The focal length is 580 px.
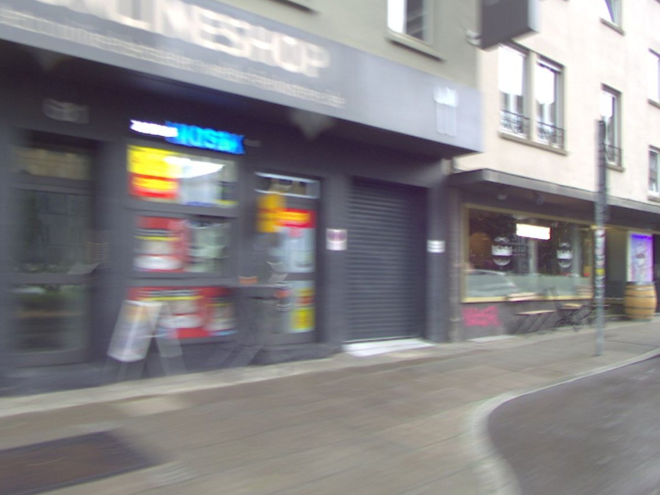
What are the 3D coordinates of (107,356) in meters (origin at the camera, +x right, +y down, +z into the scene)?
(-2.52, 1.18, 6.34)

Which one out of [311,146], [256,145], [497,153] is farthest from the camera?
[497,153]

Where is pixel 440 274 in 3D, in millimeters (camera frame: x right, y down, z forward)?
(1929, 462, 10274)

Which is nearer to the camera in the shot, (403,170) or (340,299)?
(340,299)

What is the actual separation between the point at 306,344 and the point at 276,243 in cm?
195

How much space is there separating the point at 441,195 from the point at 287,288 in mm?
3568

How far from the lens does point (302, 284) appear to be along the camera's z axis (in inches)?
358

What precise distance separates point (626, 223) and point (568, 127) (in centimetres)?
331

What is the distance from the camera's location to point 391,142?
939 centimetres

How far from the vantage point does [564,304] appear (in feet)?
42.9

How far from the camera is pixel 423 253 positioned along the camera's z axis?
10.3m

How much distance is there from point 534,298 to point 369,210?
190 inches

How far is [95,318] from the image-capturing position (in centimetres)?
662

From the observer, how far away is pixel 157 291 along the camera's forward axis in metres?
6.74

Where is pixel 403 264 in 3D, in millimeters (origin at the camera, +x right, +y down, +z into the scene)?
(1264, 293, 10090)

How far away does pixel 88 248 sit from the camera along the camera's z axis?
6.66 m

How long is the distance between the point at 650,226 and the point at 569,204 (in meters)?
4.27

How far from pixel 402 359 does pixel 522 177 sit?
4318mm

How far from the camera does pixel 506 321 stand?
458 inches

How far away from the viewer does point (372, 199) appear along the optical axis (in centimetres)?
962

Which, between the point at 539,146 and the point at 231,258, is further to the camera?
the point at 539,146

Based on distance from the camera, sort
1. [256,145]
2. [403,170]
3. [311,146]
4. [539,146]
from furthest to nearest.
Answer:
[539,146]
[403,170]
[311,146]
[256,145]

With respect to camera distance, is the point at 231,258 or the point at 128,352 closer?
the point at 128,352
